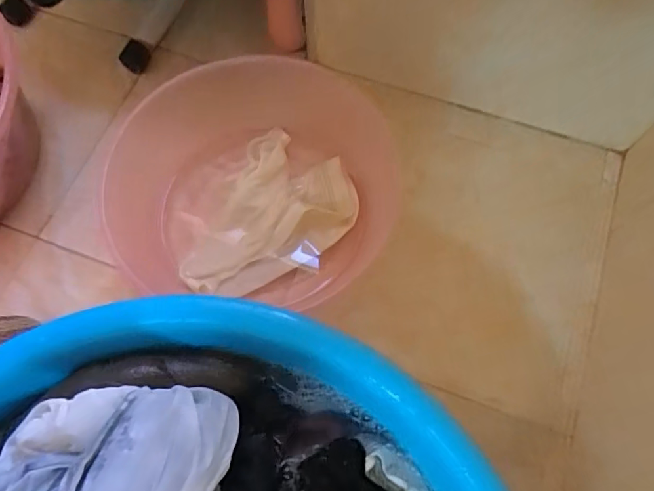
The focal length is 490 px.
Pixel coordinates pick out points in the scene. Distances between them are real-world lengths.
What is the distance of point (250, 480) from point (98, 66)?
57.7 centimetres

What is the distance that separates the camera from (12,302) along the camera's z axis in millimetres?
549

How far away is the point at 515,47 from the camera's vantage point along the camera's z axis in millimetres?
539

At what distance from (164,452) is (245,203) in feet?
0.964

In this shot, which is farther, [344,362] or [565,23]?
[565,23]

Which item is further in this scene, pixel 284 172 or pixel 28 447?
pixel 284 172

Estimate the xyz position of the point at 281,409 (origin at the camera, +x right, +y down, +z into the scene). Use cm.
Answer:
(-3.6, 12.8, 37.8)

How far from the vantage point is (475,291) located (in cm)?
55.3

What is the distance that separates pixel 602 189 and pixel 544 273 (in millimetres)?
133

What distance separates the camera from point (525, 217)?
0.570 m

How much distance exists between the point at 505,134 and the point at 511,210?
10.7 cm

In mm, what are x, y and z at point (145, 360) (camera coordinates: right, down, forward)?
(-138, 87, 369)

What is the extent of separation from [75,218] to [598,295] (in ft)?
1.974

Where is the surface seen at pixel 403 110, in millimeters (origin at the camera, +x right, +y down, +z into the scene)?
(97, -170, 610)

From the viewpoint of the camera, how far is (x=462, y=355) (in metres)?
0.534

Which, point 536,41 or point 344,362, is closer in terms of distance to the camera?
point 344,362

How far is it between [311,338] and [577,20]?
1.419ft

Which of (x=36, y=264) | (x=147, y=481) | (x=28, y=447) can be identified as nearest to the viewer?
(x=147, y=481)

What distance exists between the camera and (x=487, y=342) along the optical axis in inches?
21.12

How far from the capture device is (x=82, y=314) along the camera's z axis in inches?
14.05

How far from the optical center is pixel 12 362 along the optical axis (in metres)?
0.353

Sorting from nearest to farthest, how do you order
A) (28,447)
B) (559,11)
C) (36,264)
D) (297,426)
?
(28,447)
(297,426)
(559,11)
(36,264)

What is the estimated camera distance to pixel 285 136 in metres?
0.578
